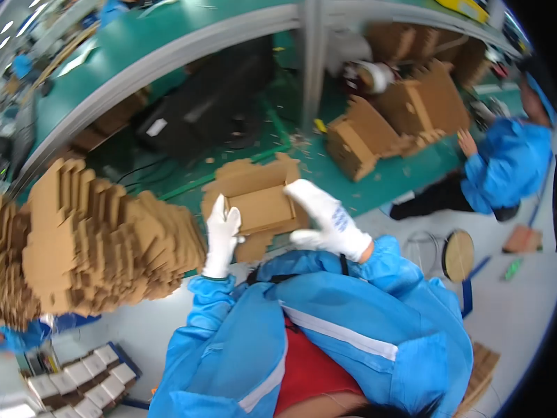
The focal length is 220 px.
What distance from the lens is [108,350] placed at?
1.075 m

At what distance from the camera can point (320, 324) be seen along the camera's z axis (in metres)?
0.208

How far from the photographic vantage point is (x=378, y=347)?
0.559 feet

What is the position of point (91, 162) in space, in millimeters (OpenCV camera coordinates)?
(-999, -256, 812)

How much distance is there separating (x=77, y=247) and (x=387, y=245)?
20.61 inches

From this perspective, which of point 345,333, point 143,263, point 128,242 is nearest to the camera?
point 345,333

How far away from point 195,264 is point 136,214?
8.00 inches

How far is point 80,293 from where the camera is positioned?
0.743ft

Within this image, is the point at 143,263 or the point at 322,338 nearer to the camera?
the point at 322,338

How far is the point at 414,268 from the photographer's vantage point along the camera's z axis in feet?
1.174

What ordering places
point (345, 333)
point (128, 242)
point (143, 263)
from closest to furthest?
point (345, 333)
point (128, 242)
point (143, 263)

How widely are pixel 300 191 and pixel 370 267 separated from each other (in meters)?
0.189

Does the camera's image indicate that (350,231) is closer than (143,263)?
Yes

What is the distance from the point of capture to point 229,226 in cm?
40.1

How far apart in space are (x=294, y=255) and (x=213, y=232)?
0.690 ft

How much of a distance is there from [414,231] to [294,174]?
4.099ft

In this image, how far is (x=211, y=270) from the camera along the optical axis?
0.377 m

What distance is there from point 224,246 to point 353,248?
0.235m

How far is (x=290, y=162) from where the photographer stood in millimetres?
635

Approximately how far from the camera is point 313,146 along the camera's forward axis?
703 mm

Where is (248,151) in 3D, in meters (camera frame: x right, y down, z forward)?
(-0.101, -0.198, 0.710)

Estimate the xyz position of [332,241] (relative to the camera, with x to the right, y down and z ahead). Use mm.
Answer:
(94, 55, 361)
